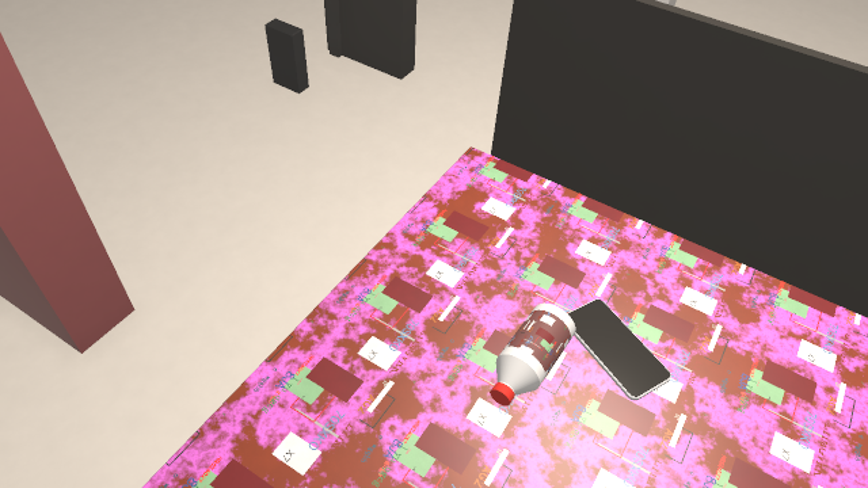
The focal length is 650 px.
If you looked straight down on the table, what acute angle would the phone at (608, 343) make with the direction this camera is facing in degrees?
34
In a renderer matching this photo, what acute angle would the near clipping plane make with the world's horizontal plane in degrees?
42
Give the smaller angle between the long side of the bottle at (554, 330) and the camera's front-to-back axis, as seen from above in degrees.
32
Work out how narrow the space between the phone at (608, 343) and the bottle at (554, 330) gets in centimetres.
2.0
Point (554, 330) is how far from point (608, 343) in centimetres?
11.0
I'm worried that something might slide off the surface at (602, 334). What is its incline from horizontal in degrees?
0
